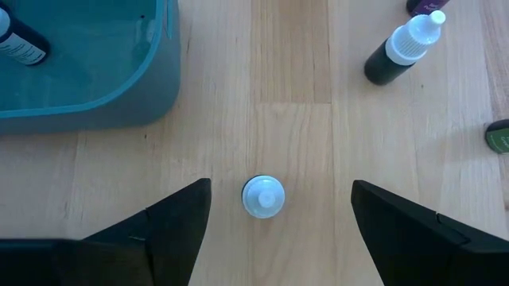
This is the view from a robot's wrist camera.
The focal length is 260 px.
Sharing only one half of the picture, right or left, which half would mostly show the teal bin at (103,84)?
Answer: Left.
Counting everything to the gripper's right as seen by the camera, is the dropper bottle at (403,48) one of the things counted?
Answer: Yes.
